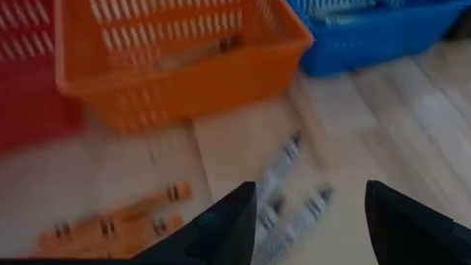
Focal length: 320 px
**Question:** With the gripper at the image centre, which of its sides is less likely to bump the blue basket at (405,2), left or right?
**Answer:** left

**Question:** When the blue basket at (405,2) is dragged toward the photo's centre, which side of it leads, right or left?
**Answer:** left

